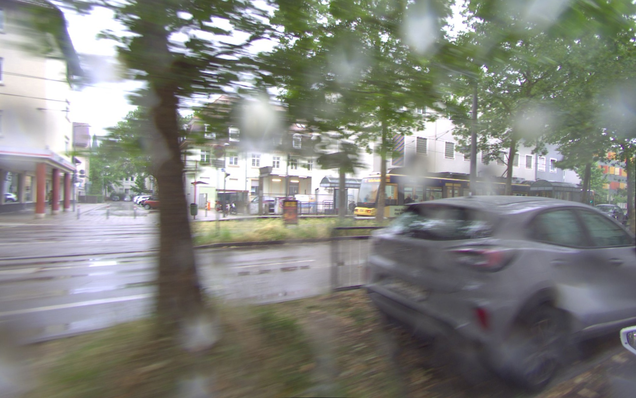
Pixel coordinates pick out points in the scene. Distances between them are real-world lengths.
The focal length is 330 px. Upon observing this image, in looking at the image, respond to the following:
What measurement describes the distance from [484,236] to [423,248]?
0.50 metres

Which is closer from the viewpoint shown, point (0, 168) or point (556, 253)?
point (556, 253)

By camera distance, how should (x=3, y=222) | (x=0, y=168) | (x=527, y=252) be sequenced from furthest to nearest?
(x=0, y=168), (x=3, y=222), (x=527, y=252)

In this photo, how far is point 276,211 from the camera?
1014 inches

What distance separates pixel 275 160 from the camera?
150 inches

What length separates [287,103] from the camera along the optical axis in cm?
305

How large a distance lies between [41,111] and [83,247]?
15.2 metres

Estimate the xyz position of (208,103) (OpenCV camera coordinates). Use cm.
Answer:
(-121, -102, 353)

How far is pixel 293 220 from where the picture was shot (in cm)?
1247

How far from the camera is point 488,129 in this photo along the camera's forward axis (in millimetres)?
18280

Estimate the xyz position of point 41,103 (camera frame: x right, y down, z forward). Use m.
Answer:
(-16.12, -5.42, 18.83)

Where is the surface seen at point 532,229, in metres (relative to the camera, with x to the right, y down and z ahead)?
(1.84, 0.23, 2.82)

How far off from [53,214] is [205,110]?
25760mm

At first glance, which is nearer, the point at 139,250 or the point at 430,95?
the point at 430,95

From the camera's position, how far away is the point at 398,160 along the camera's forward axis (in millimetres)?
29670

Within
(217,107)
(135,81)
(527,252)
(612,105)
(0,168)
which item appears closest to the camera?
(135,81)

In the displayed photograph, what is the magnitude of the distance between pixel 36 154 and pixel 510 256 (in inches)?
946

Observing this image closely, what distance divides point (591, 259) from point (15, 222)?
830 inches

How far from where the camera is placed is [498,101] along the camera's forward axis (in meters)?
2.92

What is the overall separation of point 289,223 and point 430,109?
10182 millimetres

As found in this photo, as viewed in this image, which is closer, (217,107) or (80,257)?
(217,107)

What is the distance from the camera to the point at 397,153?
96.8ft

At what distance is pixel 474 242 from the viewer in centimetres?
260
